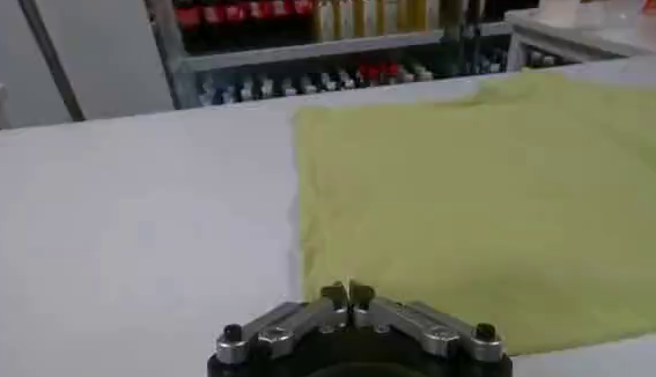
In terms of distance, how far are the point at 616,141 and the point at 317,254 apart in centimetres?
36.3

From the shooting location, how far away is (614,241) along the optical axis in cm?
29.3

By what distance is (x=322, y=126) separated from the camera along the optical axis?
518 millimetres

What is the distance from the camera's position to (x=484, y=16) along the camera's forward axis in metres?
1.31

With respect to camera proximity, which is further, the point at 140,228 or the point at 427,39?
the point at 427,39

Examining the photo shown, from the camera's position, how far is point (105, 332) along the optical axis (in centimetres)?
25.5

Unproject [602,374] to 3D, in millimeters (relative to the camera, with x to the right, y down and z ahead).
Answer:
(151, 102, 207)

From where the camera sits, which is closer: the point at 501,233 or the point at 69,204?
the point at 501,233

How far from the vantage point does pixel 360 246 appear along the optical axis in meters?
0.31

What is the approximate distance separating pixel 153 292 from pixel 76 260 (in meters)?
0.09

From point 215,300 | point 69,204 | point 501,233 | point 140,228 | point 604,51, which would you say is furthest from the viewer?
point 604,51

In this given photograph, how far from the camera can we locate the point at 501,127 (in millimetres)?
475

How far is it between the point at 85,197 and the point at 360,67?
117.5cm

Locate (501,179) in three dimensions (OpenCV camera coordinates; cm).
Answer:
(17.0, -0.8, 37.6)

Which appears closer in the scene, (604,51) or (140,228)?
(140,228)

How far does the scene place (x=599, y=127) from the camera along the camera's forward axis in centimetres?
45.7

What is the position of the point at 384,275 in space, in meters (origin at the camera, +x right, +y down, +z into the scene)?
(0.041, 0.064, 0.276)

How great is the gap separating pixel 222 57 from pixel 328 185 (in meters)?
0.99

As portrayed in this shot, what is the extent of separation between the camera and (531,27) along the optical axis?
1061 millimetres

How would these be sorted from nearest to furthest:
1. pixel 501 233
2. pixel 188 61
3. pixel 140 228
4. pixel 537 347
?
pixel 537 347, pixel 501 233, pixel 140 228, pixel 188 61

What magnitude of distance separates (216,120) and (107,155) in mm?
157

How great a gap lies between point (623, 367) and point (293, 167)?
328 mm

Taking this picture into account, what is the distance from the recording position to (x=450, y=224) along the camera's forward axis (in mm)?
322
